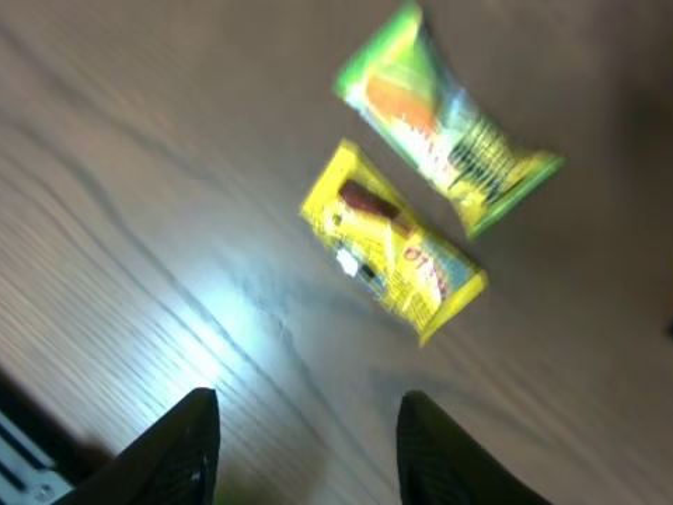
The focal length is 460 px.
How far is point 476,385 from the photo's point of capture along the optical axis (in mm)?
275

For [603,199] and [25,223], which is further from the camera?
[25,223]

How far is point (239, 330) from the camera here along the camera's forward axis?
0.289 m

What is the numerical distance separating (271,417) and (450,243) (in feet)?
0.511

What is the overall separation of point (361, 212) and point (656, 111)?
6.74 inches

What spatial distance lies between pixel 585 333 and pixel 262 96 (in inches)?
9.35

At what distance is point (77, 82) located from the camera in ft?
0.979

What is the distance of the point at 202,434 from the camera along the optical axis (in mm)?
82

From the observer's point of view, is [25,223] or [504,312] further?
[25,223]

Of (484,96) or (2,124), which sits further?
(2,124)

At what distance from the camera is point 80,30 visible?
29.7 cm

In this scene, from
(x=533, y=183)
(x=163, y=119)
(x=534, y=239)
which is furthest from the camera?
(x=163, y=119)

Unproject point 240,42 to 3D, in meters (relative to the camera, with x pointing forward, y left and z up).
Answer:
(0.286, 0.062, 0.134)

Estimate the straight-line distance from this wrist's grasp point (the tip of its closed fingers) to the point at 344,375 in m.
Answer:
0.193

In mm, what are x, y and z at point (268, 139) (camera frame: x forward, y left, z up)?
(285, 43, 71)

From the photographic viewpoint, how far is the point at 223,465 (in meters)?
0.293

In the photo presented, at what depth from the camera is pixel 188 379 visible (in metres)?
0.294

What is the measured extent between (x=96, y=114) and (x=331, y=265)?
19.1 cm

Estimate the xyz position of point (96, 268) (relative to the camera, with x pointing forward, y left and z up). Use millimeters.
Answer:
(299, 164, -11)

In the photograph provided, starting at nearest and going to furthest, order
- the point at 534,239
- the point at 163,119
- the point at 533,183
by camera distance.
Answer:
the point at 533,183 < the point at 534,239 < the point at 163,119

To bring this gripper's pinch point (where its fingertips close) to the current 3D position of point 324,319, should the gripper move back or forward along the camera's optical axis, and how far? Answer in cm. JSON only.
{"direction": "forward", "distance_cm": 18.8}

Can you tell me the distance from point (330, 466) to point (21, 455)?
20.7 centimetres

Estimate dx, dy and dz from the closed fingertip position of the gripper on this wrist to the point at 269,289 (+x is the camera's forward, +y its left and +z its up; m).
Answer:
(0.192, 0.035, 0.010)

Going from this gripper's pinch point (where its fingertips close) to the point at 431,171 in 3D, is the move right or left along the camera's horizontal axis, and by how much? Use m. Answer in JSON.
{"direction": "right", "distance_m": 0.060}

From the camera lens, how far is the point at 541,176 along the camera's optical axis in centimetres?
24.5

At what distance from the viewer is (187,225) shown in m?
0.292

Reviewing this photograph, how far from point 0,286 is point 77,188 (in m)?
0.093
